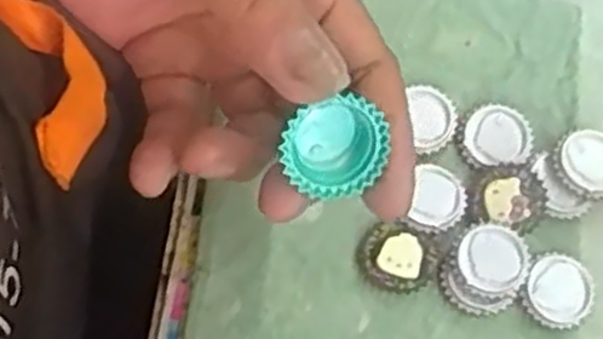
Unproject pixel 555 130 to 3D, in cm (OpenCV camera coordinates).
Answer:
(9.8, -1.5, 34.3)

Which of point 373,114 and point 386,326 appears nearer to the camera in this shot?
point 373,114

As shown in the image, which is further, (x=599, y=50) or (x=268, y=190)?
(x=599, y=50)

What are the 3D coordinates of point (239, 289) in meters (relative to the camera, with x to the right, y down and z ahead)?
(-0.022, 0.043, 0.320)

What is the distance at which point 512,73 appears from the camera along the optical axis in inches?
13.81

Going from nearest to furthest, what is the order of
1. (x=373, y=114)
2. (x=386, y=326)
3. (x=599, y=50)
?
(x=373, y=114), (x=386, y=326), (x=599, y=50)

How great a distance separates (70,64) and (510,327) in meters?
0.22

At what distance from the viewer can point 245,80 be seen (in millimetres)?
301

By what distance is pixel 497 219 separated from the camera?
12.77 inches

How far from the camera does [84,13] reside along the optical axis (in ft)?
0.98

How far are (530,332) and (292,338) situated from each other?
87 millimetres

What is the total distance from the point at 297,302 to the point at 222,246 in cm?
3.4

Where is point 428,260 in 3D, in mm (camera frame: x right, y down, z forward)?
(46, 33, 321)

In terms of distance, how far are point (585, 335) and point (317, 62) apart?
0.504 feet

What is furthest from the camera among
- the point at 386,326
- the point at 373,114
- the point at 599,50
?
the point at 599,50

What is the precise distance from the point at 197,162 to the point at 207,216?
0.06m

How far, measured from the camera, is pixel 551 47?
1.165 feet

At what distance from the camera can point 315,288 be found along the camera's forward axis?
322mm

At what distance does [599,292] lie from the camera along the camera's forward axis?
0.32 m

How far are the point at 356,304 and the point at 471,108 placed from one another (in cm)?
8.9

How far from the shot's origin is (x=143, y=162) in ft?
0.89

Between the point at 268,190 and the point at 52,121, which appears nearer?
the point at 268,190

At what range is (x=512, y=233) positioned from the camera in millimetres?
319
